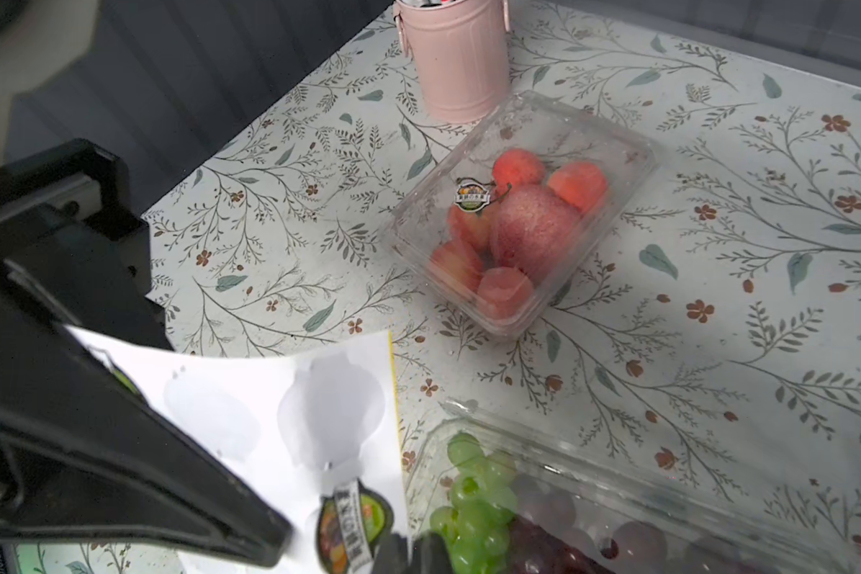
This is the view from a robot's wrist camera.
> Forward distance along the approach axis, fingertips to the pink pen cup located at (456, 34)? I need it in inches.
roughly 15.9 in
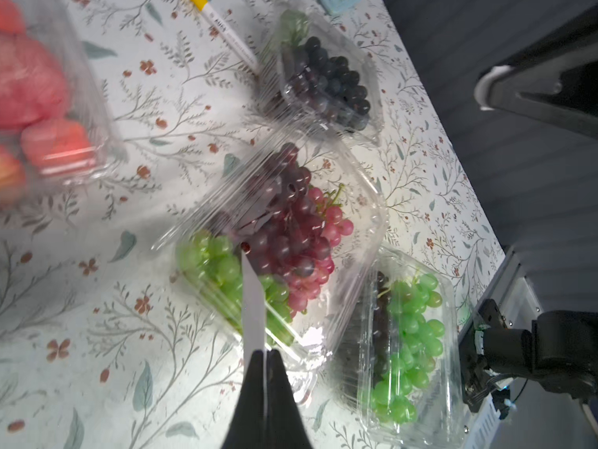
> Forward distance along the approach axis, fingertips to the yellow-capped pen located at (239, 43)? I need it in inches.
roughly 12.9 in
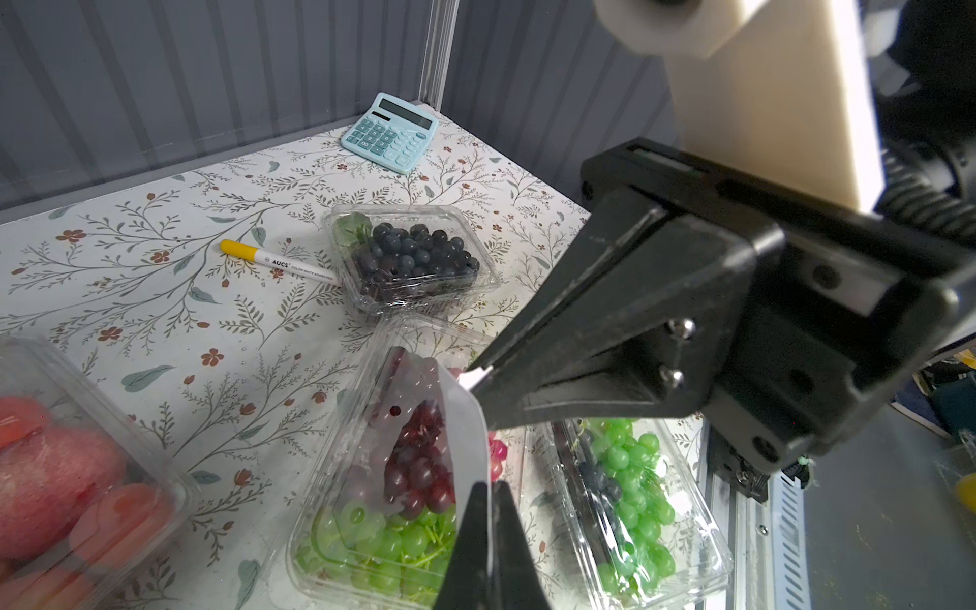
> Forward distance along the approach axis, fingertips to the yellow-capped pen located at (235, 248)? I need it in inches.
roughly 11.7 in
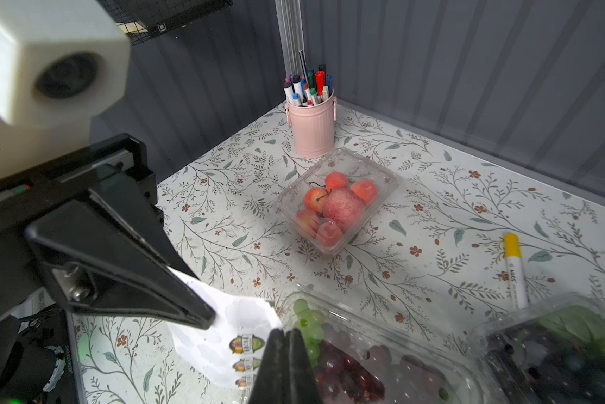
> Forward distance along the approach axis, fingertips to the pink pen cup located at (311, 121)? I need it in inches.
roughly 16.7 in
